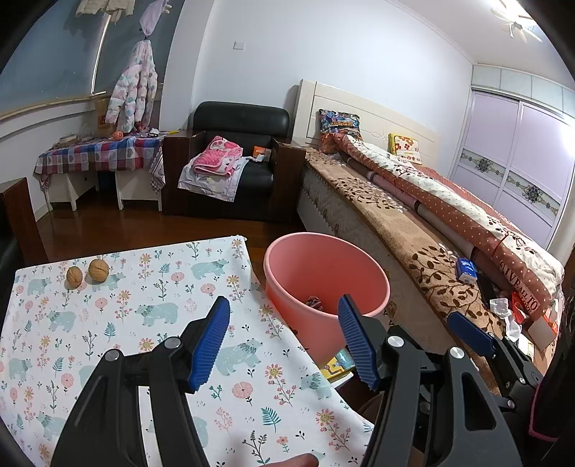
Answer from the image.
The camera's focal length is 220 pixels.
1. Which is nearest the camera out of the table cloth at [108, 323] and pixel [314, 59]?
table cloth at [108, 323]
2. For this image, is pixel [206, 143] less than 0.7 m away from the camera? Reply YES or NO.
NO
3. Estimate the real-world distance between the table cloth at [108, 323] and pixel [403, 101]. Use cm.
269.9
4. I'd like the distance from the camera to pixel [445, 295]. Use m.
0.408
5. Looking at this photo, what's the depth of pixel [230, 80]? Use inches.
59.8
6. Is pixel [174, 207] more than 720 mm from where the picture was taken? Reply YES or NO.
YES
